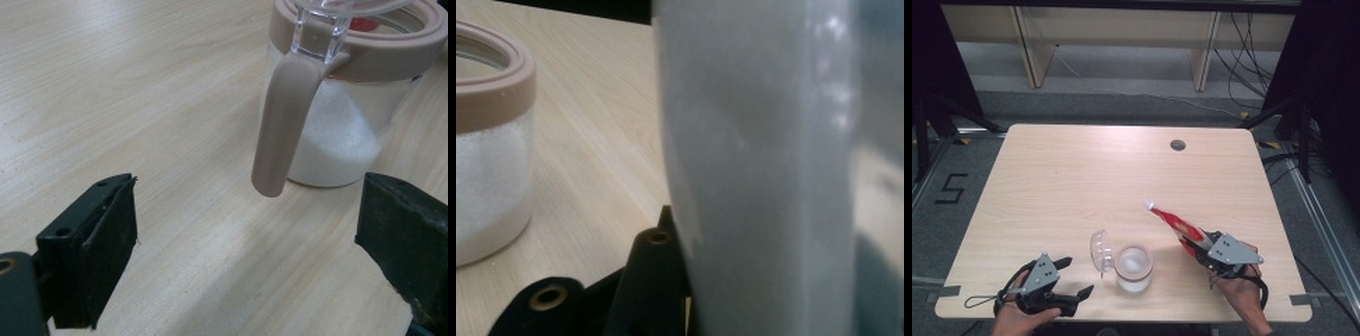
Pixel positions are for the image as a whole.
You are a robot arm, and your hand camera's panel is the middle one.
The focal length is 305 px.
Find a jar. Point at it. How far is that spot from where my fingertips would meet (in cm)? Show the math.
Where the fingertips would meet: pixel (729, 191), depth ≈ 11.2 cm
Jar: pixel (466, 147), depth ≈ 11.1 cm
Ahead = object depth - fingertip depth = 11.1 - 11.2 = -0.1 cm
Right of the fingertips ≈ -9.7 cm
Down from the fingertips ≈ -1.6 cm
Total distance = sqrt(ahead^2 + right^2 + down^2) = sqrt((-0.1)^2 + (-9.7)^2 + (-1.6)^2) = 9.8 cm
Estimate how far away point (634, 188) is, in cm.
22.7
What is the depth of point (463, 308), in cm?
13.1
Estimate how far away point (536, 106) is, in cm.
27.1
